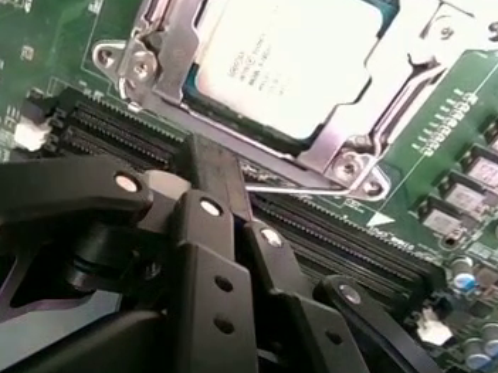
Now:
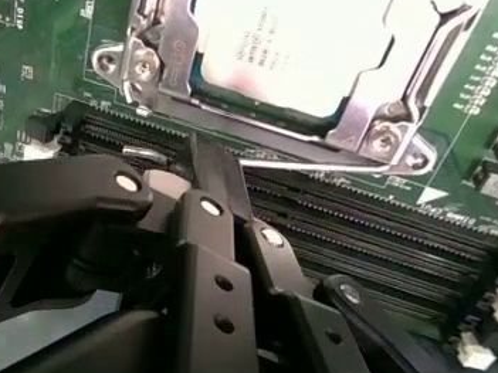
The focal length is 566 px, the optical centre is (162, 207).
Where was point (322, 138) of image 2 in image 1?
[294, 157]
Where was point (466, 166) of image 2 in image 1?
[413, 199]
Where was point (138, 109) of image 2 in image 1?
[130, 105]
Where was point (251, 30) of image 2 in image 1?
[247, 52]
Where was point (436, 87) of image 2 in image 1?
[399, 127]
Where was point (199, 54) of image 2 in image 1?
[195, 65]
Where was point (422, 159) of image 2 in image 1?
[377, 187]
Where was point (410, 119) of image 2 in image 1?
[373, 152]
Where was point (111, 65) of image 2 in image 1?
[109, 60]
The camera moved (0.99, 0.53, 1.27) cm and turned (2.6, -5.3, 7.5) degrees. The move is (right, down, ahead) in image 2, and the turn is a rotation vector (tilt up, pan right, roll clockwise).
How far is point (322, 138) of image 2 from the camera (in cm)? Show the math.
Match in image 1: (294, 157)
Lens distortion: small
With the camera's turn undone = (294, 157) rotated by (-2.6, 5.3, -7.5) degrees = (344, 161)
Disparity in y = 161 - 138 = 23 px
Pixels from centre = 161 - 207 = -46 px
Depth = (focal length * move down - pixels from centre * move ahead) / disparity = (566 * 0.53 - (-46) * 1.27) / 23 = (299.98 - (-58.42)) / 23 = 358.4 / 23 = 15.6 cm
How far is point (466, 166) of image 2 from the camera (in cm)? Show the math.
Match in image 1: (413, 199)
Lens distortion: small
With the camera's turn undone = (413, 199) rotated by (-2.6, 5.3, -7.5) degrees = (476, 187)
Disparity in y = 187 - 166 = 21 px
Pixels from centre = 187 - 207 = -20 px
Depth = (focal length * move down - pixels from centre * move ahead) / disparity = (566 * 0.53 - (-20) * 1.27) / 21 = (299.98 - (-25.4)) / 21 = 325.38 / 21 = 15.5 cm
